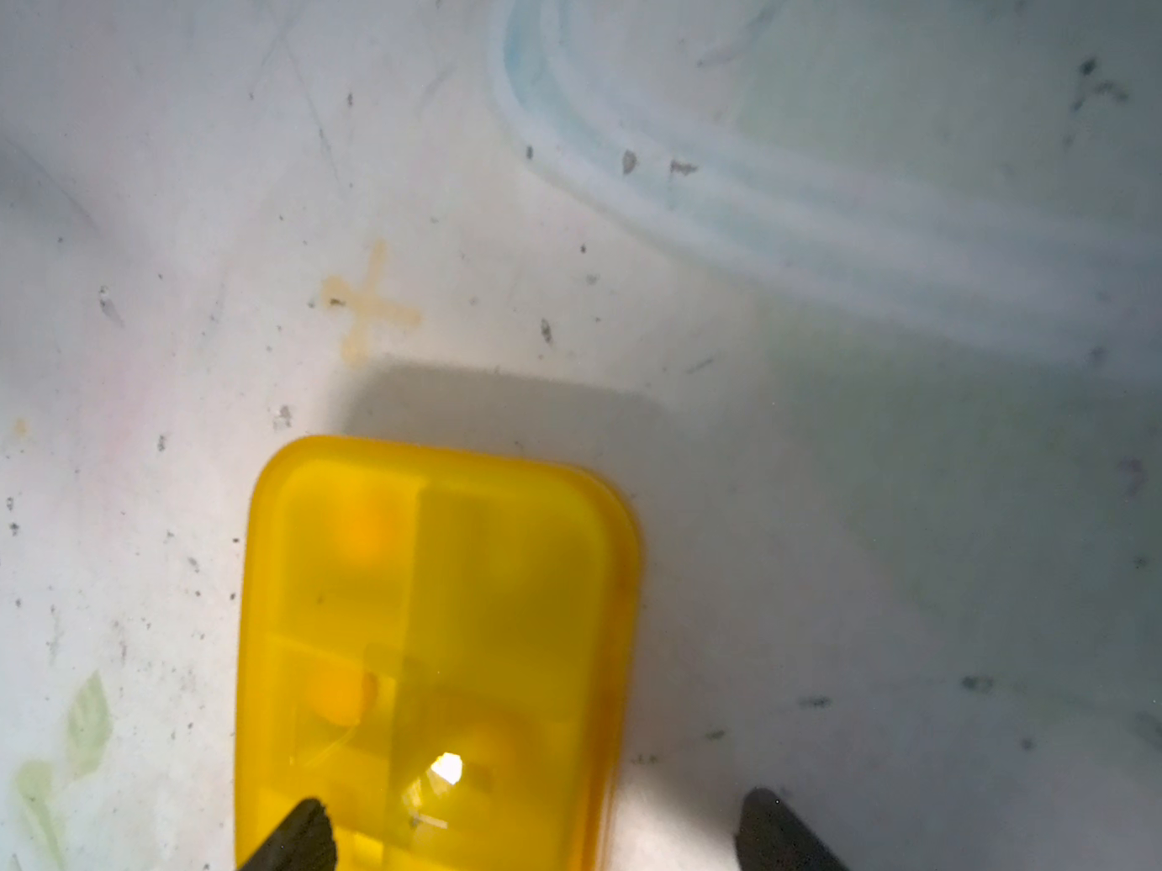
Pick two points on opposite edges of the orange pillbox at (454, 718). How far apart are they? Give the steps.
Actual span: about 7.9 cm
Endpoints: (237, 699), (621, 734)
Apparent span = sqrt((621 - 237)^2 + (734 - 699)^2) = 386 px
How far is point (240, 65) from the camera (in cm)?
12.4
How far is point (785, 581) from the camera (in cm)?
9.6
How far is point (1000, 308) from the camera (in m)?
0.084
